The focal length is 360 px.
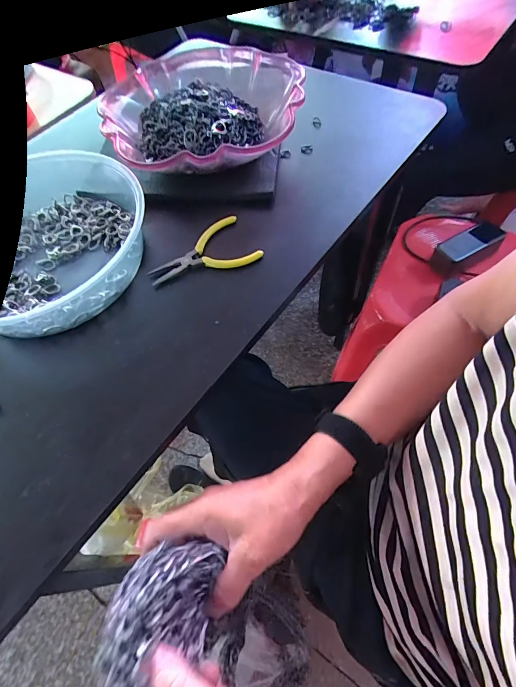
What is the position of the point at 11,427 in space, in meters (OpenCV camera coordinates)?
(-0.223, 0.076, 0.325)

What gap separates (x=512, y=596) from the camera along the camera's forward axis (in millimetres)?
203

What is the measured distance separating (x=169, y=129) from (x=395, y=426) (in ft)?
1.361

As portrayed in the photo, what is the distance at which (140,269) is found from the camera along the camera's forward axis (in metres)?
0.405

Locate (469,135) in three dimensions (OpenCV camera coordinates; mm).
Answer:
(455, -448, 772)

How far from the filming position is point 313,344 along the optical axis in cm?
120.7

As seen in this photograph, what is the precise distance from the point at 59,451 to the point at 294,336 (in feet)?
3.189

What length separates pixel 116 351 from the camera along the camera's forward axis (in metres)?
0.347

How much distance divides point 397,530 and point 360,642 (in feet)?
0.431

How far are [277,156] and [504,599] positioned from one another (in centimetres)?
48.7

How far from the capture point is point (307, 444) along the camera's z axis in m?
0.302

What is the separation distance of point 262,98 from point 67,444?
1.914 feet

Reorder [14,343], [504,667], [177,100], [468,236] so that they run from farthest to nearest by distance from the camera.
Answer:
[468,236] → [177,100] → [14,343] → [504,667]

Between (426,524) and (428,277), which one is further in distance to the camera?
(428,277)

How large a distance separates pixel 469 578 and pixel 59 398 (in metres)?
0.352

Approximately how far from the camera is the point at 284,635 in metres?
0.797

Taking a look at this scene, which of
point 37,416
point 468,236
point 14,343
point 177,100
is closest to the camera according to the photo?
point 37,416

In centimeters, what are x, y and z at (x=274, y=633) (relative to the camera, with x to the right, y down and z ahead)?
(3.7, 63.9, 79.1)

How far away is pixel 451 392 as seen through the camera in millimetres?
276

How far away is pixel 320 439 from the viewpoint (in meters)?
0.297

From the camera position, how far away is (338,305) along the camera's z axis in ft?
3.291

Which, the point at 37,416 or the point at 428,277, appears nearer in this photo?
the point at 37,416

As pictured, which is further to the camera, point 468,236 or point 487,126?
point 487,126
